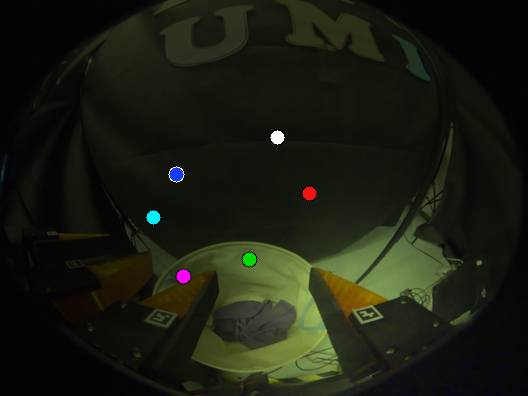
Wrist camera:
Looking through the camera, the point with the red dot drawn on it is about 583 mm away.
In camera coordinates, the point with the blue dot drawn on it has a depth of 518 mm.
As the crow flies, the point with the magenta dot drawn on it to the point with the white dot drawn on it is 486 mm.
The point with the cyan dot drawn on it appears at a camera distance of 587 mm.
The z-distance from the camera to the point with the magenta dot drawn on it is 349 mm.
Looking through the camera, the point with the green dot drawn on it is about 424 mm away.
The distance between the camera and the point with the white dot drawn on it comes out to 477 mm.
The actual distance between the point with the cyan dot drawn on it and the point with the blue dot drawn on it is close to 239 mm.
